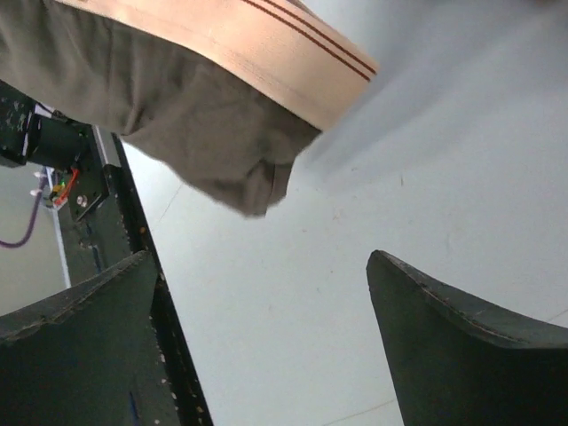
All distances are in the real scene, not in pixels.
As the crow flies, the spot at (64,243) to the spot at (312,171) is 365 mm.
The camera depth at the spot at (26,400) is 65 mm.
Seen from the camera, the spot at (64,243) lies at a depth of 487 mm.
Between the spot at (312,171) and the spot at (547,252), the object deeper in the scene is the spot at (312,171).
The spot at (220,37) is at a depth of 152 mm.
